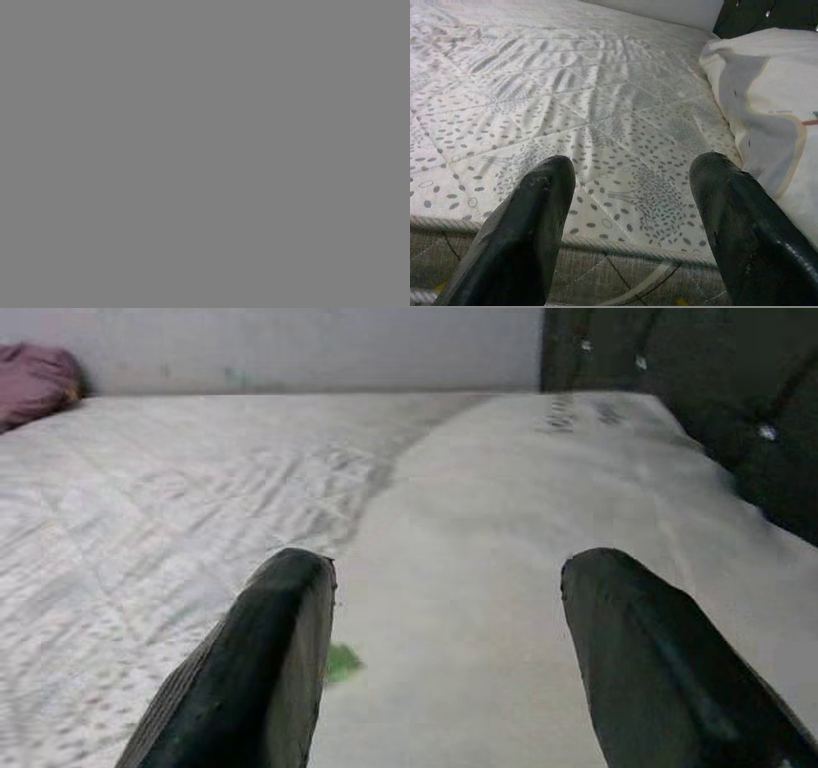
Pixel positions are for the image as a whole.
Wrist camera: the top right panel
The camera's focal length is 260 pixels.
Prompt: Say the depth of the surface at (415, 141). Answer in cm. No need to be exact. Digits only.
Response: 29

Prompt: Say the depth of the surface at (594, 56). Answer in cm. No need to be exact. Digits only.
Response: 66

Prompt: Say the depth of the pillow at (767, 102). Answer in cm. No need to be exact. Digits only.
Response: 39

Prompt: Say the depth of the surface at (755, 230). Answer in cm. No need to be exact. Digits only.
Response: 6

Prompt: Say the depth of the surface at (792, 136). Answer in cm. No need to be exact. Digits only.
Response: 31

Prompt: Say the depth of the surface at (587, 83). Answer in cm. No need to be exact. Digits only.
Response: 51

